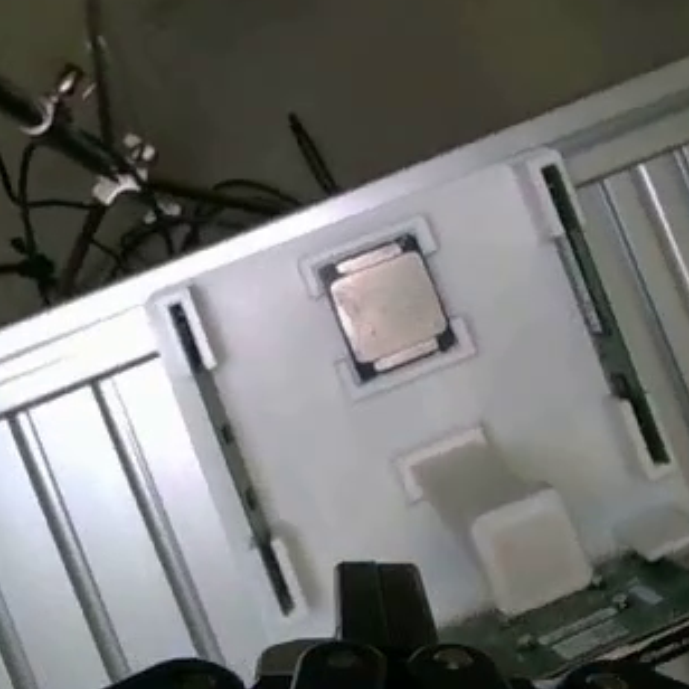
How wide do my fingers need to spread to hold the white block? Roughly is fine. 0.03 metres
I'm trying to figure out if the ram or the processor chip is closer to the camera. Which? the ram
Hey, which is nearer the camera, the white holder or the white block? the white block
